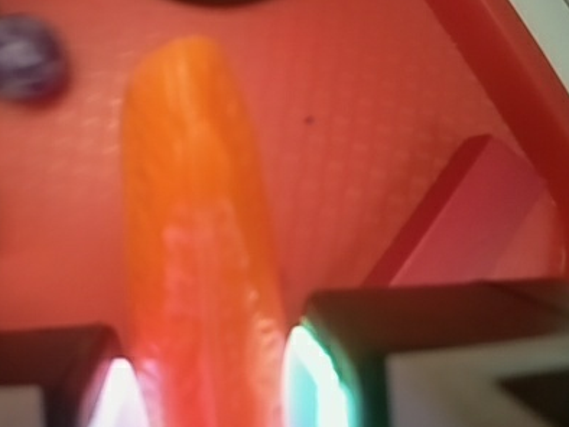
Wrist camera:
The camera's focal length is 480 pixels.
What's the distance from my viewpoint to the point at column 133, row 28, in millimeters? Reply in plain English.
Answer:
The estimated depth of the point at column 133, row 28 from the camera is 157 mm.
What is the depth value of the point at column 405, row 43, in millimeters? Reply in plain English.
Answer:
Seen from the camera, the point at column 405, row 43 lies at a depth of 183 mm.
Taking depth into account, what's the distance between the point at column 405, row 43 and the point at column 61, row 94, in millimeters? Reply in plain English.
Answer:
The point at column 61, row 94 lies at a distance from the point at column 405, row 43 of about 127 mm.
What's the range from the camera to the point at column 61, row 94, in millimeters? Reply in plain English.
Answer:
The distance between the camera and the point at column 61, row 94 comes out to 151 mm.
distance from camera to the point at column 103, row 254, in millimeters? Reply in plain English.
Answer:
The point at column 103, row 254 appears at a camera distance of 156 mm.
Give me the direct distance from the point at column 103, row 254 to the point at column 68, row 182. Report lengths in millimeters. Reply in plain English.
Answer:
The vector from the point at column 103, row 254 to the point at column 68, row 182 has a length of 27 mm.
